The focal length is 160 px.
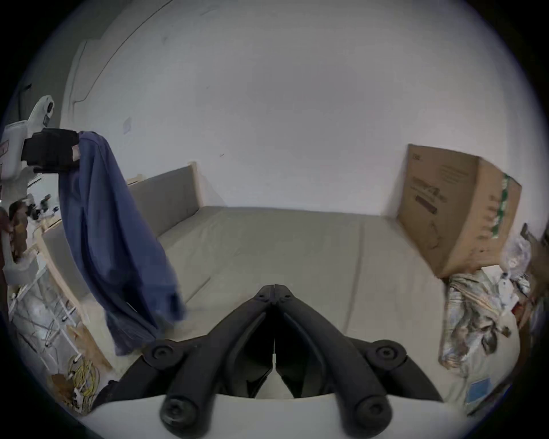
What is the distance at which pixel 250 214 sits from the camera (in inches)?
42.77

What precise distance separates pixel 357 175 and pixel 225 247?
880 millimetres

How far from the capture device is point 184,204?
1080mm

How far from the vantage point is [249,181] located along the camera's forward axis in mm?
1120

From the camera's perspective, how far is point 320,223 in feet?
2.98

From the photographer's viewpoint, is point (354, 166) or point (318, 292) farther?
point (354, 166)

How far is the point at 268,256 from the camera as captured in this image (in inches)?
26.40

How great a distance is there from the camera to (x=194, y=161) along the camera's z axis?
116.0 centimetres

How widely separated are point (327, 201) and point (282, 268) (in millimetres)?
627

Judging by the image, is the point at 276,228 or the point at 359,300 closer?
the point at 359,300

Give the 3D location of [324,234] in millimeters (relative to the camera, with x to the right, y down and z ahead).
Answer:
(254, 77, 801)

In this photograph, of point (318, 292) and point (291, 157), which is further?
point (291, 157)

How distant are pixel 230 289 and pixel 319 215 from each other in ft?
2.37

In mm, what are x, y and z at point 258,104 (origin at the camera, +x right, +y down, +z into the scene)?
(-101, -740, 873)

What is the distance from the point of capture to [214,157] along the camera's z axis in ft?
3.63

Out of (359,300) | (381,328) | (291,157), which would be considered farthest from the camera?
(291,157)

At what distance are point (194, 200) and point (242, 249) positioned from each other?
28.64 inches

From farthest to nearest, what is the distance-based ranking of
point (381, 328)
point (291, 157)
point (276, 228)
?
point (291, 157)
point (276, 228)
point (381, 328)

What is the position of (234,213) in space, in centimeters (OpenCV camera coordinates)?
(-27.8, -4.3, 111.4)

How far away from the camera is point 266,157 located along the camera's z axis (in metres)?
1.02

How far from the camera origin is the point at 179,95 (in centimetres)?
93.1

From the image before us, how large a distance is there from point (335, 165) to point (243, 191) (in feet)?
2.18

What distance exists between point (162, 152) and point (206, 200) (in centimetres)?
66.6
